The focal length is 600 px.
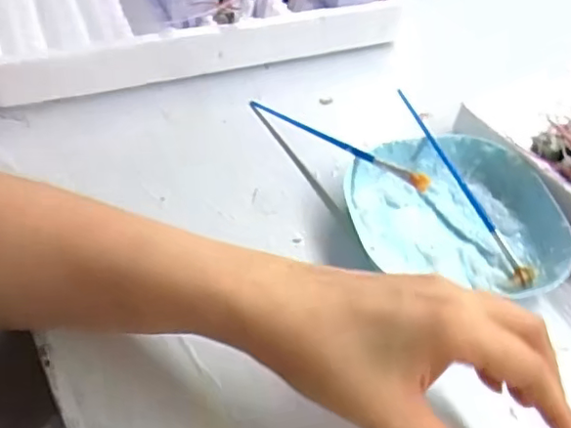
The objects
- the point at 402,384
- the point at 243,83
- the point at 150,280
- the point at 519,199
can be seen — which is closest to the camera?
the point at 402,384

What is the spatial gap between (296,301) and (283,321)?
11 millimetres

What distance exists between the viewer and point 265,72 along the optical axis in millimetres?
493

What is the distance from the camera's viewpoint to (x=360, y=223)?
1.253ft

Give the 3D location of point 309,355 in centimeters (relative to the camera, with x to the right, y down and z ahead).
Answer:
(1.0, 5.6, 23.9)

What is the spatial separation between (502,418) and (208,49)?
32.6cm

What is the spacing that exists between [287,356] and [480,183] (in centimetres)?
23.5

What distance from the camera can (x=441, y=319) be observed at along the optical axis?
23.8cm

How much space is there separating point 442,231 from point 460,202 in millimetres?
32

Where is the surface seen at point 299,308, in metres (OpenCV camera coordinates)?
(0.006, 0.039, 0.249)

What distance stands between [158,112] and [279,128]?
92 mm

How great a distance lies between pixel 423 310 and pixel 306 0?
375mm

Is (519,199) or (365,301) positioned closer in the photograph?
(365,301)

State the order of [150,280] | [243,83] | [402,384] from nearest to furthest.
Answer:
1. [402,384]
2. [150,280]
3. [243,83]

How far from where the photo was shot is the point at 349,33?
0.504 metres

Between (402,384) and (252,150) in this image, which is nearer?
(402,384)

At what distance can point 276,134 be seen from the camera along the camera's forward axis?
1.448ft

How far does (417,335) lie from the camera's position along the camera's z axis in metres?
0.238

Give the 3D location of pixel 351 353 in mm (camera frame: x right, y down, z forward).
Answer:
(26, 55, 237)

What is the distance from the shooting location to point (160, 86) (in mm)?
467

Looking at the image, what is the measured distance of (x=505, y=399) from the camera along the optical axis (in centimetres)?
31.5

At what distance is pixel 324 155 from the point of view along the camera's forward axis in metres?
0.424
